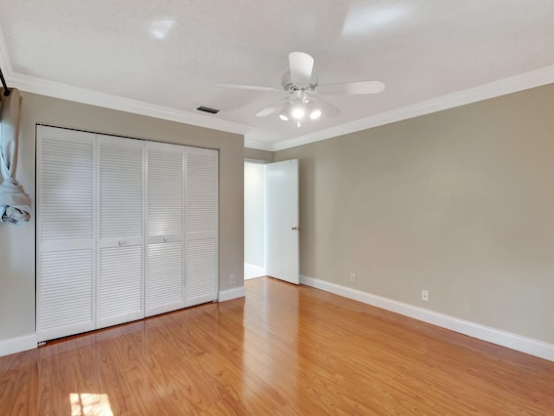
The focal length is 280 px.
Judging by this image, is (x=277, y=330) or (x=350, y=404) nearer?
(x=350, y=404)

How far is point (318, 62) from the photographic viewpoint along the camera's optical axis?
2.17m

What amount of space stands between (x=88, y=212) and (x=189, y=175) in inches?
45.1

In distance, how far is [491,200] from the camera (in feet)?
8.55

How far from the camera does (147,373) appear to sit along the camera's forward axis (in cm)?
221

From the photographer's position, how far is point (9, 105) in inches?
90.9

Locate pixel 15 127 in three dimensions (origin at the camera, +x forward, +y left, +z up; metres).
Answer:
(2.35, 2.10, 0.65)

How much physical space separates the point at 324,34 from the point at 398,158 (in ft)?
6.55

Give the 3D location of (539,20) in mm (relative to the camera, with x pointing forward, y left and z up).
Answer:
(1663, -1631, 1163)

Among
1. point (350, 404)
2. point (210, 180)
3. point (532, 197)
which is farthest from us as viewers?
point (210, 180)

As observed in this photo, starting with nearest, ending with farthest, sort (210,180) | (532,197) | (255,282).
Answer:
(532,197) < (210,180) < (255,282)

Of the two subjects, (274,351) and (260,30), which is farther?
(274,351)

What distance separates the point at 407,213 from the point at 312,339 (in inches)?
70.8

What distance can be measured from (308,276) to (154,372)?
2790 mm

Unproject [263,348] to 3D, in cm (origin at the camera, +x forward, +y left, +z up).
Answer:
(256, 12, -128)

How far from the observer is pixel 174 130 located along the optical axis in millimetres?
3441

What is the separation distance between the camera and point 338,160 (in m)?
4.09

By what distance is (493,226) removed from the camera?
2597mm

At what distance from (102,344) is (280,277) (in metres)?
2.80

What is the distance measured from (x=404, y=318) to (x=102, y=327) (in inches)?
130

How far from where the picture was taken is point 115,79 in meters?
2.59

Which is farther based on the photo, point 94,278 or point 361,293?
point 361,293

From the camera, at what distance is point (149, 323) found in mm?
3148
